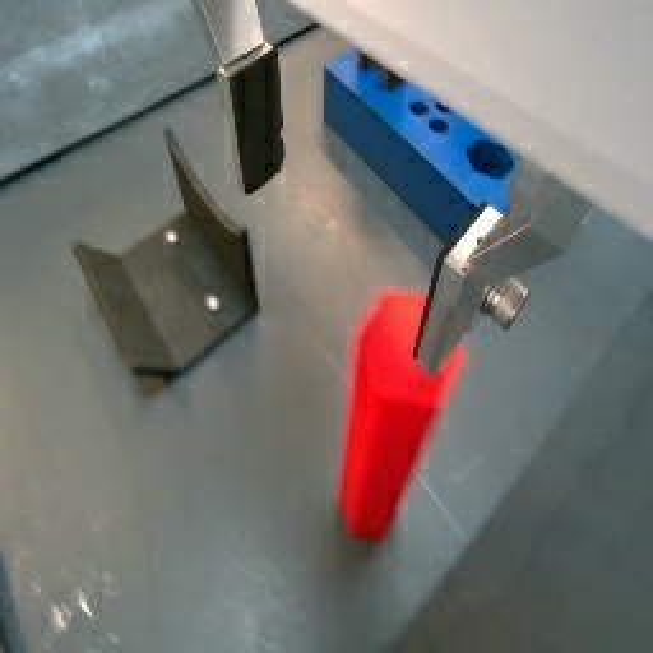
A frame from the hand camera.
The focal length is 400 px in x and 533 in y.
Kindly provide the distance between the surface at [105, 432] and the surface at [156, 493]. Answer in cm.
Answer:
They're about 5.8 centimetres apart.
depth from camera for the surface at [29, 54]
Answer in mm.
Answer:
I'd say 422 millimetres.
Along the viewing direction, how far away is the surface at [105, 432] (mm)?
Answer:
That's 297 millimetres.
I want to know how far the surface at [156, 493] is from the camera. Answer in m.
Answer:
Depth: 0.277 metres.
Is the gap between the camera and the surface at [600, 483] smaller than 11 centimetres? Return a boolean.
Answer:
false
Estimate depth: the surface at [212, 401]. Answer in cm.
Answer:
It's about 30.7 centimetres away.
